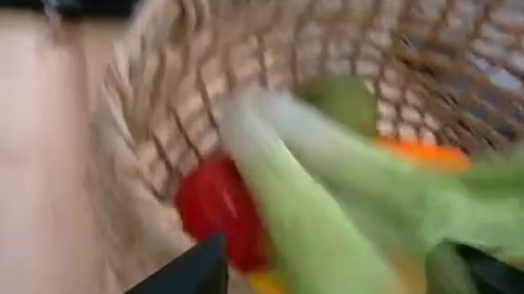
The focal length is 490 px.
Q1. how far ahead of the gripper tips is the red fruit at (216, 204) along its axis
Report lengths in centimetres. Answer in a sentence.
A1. The red fruit at (216, 204) is 15.5 cm ahead.

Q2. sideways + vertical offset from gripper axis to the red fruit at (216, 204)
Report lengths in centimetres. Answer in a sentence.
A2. It's 5.2 cm left and 6.0 cm down in the gripper's frame.

